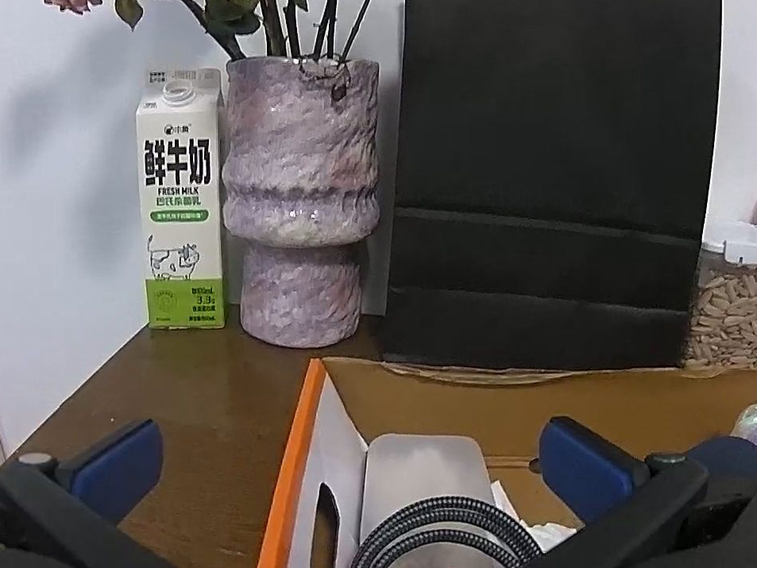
Question: Suppose a camera move to centre the black paper bag seen at (x=558, y=122) is too small. Which side of centre will the black paper bag seen at (x=558, y=122) still be on, right or left?
Answer: right

Question: Suppose you trimmed away the right half of the picture. Would most of the black paper bag seen at (x=558, y=122) remain?
Answer: no

